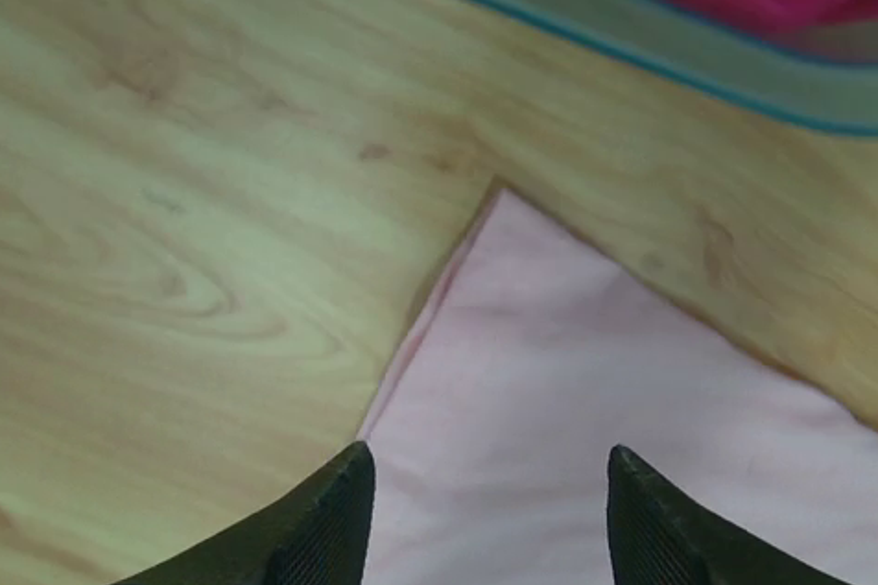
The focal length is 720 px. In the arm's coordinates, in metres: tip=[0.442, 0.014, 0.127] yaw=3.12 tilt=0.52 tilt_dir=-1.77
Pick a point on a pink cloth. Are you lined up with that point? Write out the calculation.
Pink cloth: pixel (541, 360)
Spot straight below the gripper: (461, 330)
Gap right in the picture ~ 0.027 m
Gap up in the picture ~ -0.011 m
Picture right, in the arm's axes = (cos(yaw), sin(yaw)) = (cos(3.12), sin(3.12)) = (-1.000, 0.022)
Picture up, in the arm's axes = (-sin(yaw), cos(yaw)) = (-0.022, -1.000)
Move = gap right * picture right + gap up * picture up = 0.027 * (-1.000, 0.022) + (-0.011) * (-0.022, -1.000) = (-0.027, 0.012) m
Goal = tip + move = (0.442, 0.014) + (-0.027, 0.012) = (0.415, 0.026) m
Distance to move = sqrt((-0.027)**2 + 0.012**2) = 0.030 m
Lined up (within 0.02 m)? 0.030 >= 0.02, so no
